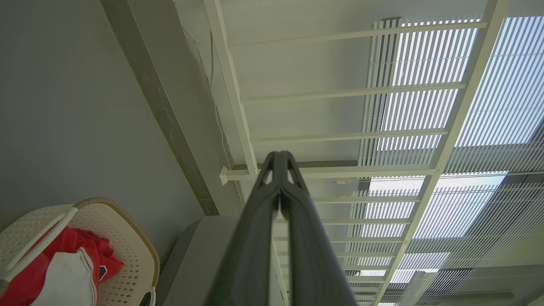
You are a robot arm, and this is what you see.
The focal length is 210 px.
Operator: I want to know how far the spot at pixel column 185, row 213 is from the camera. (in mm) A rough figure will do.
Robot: The camera is separated from the spot at pixel column 185, row 213 by 814 millimetres.
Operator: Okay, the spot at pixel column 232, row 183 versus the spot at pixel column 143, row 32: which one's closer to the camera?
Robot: Between the spot at pixel column 232, row 183 and the spot at pixel column 143, row 32, the one more in the foreground is the spot at pixel column 143, row 32.
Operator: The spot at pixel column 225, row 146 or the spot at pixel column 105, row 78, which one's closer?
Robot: Comparing how far the spot at pixel column 105, row 78 and the spot at pixel column 225, row 146 are from the camera, the nearer is the spot at pixel column 105, row 78.
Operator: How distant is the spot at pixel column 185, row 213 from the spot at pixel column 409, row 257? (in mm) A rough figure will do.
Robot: The spot at pixel column 185, row 213 lies at a distance from the spot at pixel column 409, row 257 of about 1601 millimetres.
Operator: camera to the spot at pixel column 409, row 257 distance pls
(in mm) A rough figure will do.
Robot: The z-distance from the camera to the spot at pixel column 409, row 257 is 1466 millimetres.
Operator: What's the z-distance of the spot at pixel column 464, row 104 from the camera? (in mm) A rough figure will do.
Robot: From the viewpoint of this photo, the spot at pixel column 464, row 104 is 693 millimetres away.
